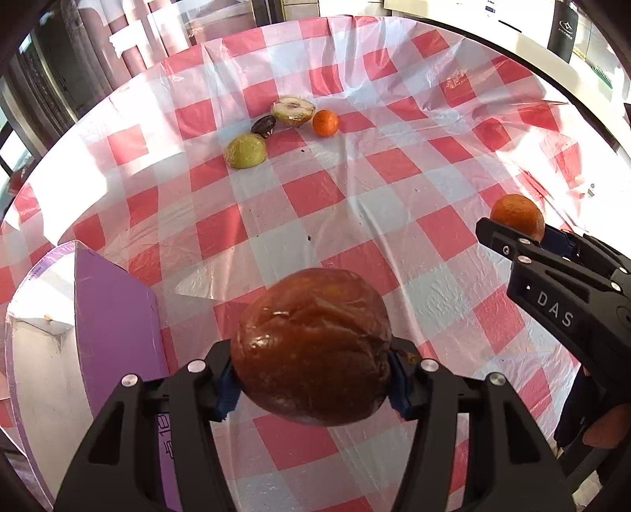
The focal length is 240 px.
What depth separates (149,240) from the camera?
0.265 m

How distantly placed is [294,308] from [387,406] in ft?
0.527

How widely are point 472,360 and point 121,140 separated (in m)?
0.504

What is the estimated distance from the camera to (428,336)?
0.193 meters

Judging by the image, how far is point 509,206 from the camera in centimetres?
11.8

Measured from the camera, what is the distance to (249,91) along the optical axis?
0.295m

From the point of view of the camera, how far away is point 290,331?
0.228 ft

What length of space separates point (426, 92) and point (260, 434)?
1.739 ft

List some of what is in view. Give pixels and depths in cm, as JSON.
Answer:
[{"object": "yellow-green fruit", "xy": [245, 152], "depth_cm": 28.7}, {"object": "halved pale fruit", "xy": [293, 110], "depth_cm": 30.6}, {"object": "large brown wrinkled fruit", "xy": [312, 347], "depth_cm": 6.7}, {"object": "dark date-like fruit", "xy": [263, 126], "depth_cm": 30.5}, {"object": "purple box", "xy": [114, 331], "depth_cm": 13.5}, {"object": "checked tablecloth", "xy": [355, 221], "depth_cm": 25.0}]

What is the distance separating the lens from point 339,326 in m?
0.069

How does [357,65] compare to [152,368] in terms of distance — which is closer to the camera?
[152,368]

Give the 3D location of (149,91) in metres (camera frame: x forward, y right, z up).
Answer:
(0.211, -0.223, 0.227)

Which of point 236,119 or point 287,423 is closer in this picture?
point 287,423

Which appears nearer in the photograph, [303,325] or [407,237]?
[303,325]

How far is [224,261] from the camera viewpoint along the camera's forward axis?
241 mm

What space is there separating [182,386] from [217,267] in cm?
19.0

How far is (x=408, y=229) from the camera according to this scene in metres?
0.241

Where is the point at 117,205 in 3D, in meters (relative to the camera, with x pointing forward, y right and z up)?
(0.279, -0.306, 0.084)
